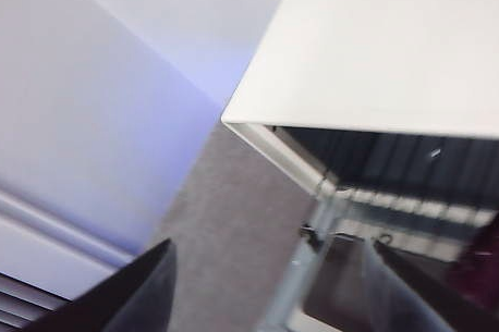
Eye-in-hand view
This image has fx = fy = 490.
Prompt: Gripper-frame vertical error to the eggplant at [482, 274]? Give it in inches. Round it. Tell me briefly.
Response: Move 4 inches down.

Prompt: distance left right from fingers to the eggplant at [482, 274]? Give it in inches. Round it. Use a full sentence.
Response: I need to move sideways to line up with the eggplant at [482, 274], and the move is 5 inches right.

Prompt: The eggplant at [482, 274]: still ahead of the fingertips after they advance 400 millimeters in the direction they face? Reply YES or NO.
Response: NO

